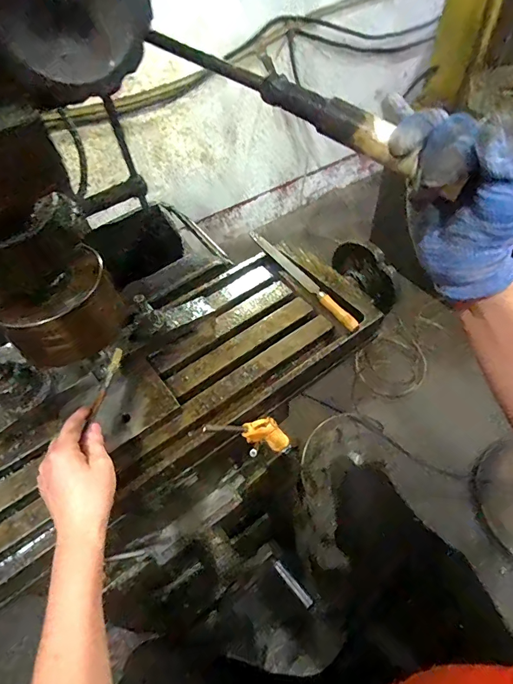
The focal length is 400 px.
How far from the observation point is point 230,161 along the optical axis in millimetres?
1808

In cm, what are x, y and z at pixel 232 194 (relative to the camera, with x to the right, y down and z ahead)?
(-11.7, -73.1, 196.3)

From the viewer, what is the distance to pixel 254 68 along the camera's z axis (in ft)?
5.23

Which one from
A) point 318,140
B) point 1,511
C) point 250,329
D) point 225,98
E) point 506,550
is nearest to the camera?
point 1,511

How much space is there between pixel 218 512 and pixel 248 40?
5.671ft

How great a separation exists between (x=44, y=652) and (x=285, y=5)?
6.405 ft

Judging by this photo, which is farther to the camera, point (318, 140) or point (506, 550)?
point (318, 140)

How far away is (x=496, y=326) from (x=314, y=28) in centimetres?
185.6

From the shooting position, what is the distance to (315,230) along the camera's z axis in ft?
6.98

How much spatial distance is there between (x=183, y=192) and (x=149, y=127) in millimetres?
324

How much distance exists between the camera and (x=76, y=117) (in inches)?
52.27

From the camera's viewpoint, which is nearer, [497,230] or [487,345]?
[497,230]

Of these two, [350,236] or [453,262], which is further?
[350,236]

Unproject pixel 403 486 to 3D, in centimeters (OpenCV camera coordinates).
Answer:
(46.9, 46.2, 126.4)

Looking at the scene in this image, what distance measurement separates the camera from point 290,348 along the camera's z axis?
575 millimetres

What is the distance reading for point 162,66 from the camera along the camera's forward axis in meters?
1.38

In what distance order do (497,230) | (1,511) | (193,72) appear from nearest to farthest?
(497,230) → (1,511) → (193,72)

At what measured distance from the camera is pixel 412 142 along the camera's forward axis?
0.24 m

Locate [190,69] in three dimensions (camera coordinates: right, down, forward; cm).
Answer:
(-23.8, -97.7, 142.1)

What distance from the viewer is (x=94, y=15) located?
0.24 meters

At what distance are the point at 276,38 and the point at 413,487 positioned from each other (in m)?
1.71

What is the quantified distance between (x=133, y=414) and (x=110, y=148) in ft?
4.26

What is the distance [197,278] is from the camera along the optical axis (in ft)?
2.21
